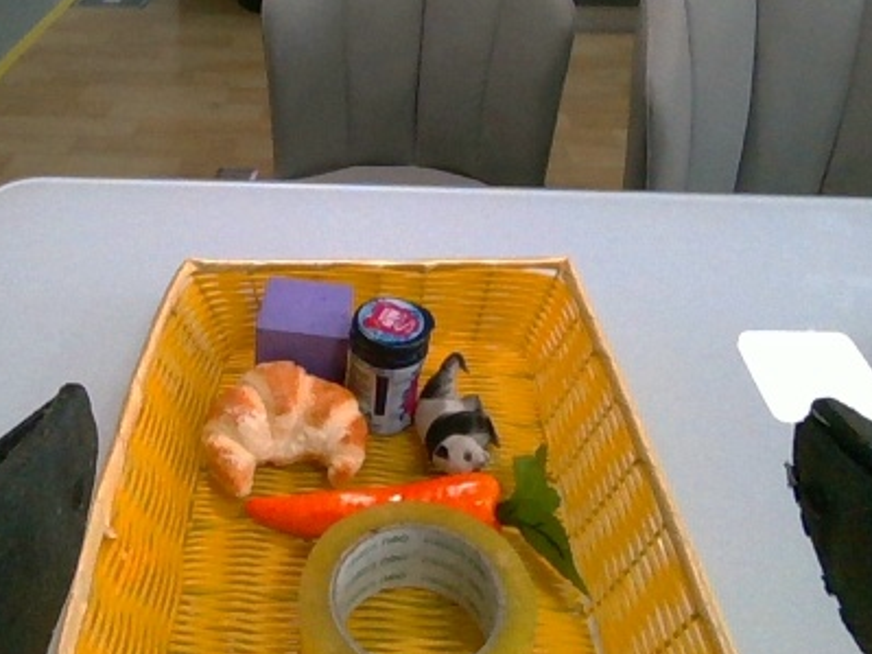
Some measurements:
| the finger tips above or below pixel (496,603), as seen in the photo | above |
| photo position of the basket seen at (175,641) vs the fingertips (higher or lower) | lower |
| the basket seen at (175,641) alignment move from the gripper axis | 9.7 cm to the left / 31.3 cm down |
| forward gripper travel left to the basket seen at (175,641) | 19.1 cm |
